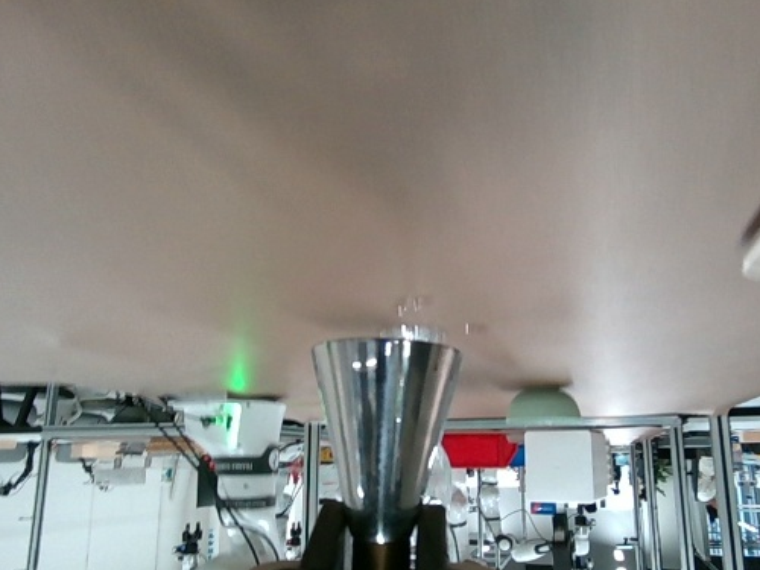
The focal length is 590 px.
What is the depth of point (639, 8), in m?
0.163
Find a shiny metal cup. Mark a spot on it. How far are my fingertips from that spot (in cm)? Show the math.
Where the fingertips would meet: pixel (381, 560), depth ≈ 16.4 cm
Shiny metal cup: pixel (388, 388), depth ≈ 13.9 cm
Ahead = object depth - fingertip depth = 13.9 - 16.4 = -2.5 cm
Right of the fingertips ≈ 0.3 cm
Down from the fingertips ≈ -5.0 cm
Total distance = √(ahead² + right² + down²) = √((-2.5)² + 0.3² + (-5.0)²) = 5.6 cm
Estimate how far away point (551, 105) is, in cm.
20.8
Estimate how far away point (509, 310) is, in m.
0.497
